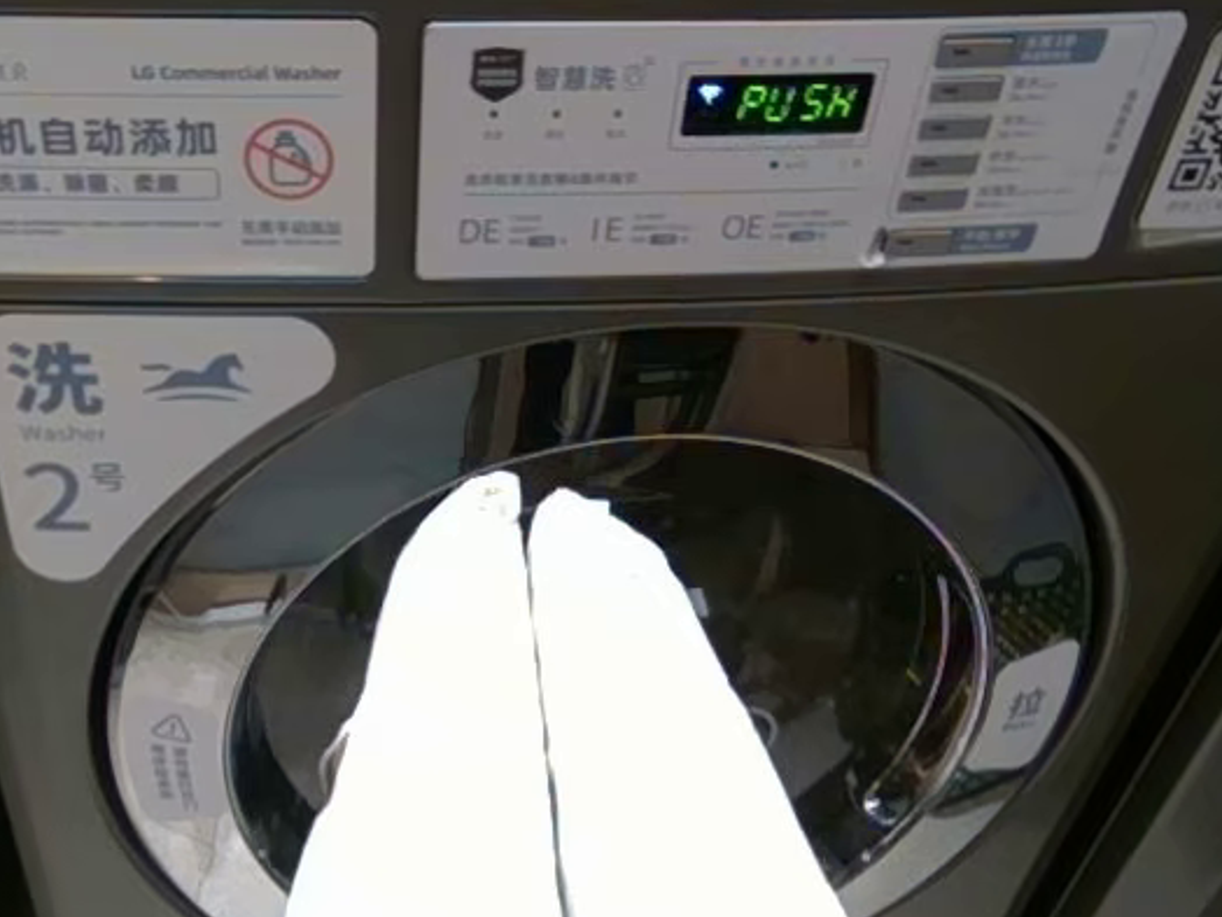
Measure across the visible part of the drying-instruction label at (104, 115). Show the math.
True size: about 9.8 cm
Edge pixels: (101, 273), (107, 18)
Apparent size = sqrt((107 - 101)^2 + (273 - 18)^2) = 255 px
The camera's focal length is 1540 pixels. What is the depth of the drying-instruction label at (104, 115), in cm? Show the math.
Depth = focal length * true size / apparent size = 1540 * 9.8 / 255 = 59.2 cm
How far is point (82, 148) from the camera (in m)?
0.560
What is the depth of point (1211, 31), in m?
0.556
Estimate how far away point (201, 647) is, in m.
0.765
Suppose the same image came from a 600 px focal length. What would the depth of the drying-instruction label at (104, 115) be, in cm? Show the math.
Depth = focal length * true size / apparent size = 600 * 9.8 / 255 = 23.1 cm
